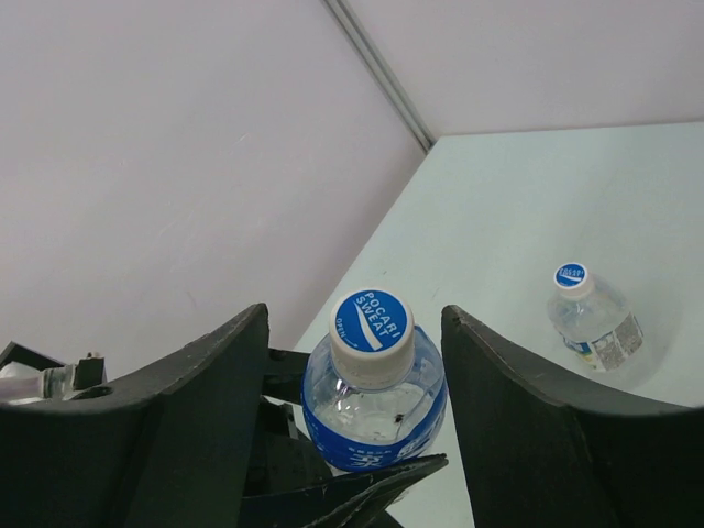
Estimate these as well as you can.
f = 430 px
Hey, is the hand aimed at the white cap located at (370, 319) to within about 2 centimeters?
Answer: yes
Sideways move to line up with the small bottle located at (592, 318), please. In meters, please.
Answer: 0.217 meters to the right
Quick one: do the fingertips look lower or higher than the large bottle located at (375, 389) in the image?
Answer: higher
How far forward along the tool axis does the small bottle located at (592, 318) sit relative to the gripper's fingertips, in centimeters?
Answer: 12.8 centimeters
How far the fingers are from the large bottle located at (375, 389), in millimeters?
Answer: 35 millimeters
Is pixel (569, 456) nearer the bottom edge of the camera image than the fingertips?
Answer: yes
